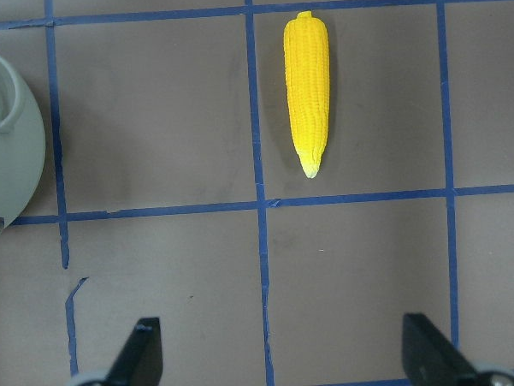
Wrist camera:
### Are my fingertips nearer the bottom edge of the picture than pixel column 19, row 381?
no

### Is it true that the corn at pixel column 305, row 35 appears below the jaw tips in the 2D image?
no

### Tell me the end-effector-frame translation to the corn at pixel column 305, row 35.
right 47 millimeters; up 190 millimeters; forward 303 millimeters

